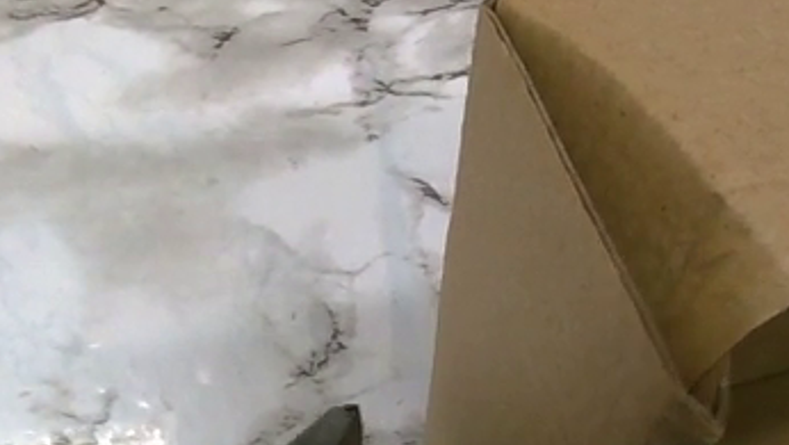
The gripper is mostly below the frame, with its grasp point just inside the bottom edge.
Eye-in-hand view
fingertip distance (the box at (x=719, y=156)) ... 0.077 m.
